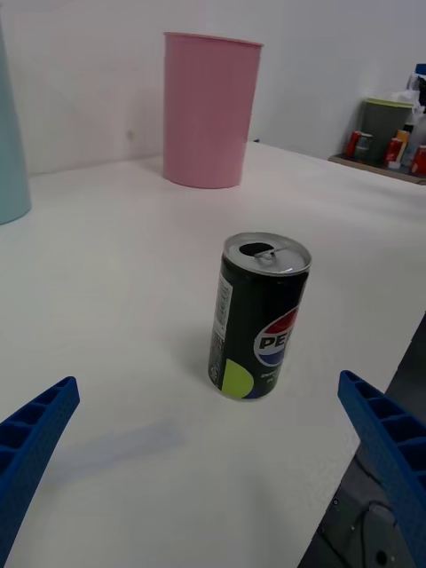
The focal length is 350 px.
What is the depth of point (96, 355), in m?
0.26
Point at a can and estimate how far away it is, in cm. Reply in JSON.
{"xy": [261, 288], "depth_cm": 18.9}
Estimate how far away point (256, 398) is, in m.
0.24
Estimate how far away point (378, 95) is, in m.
1.56
